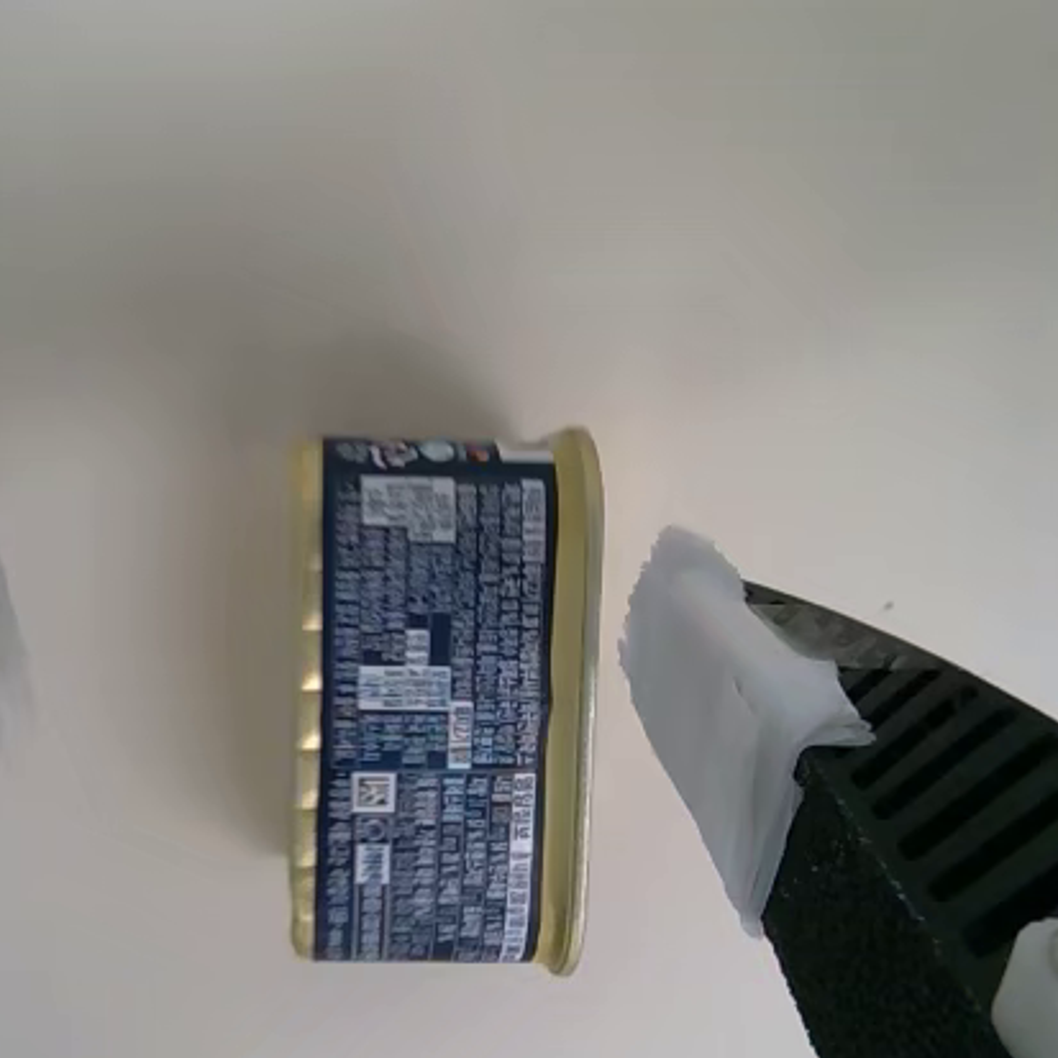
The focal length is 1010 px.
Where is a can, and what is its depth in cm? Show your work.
Position in the image: (449, 552)
Edge pixels: (444, 960), (451, 443)
Apparent size = √((451 - 444)² + (960 - 443)²) = 517 px
Real size ≈ 8.5 cm
Distance = focal length × real size / apparent size = 1010 × 8.5 / 517 = 16.6 cm
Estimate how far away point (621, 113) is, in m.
0.21
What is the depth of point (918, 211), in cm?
22.6
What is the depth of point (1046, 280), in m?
0.23
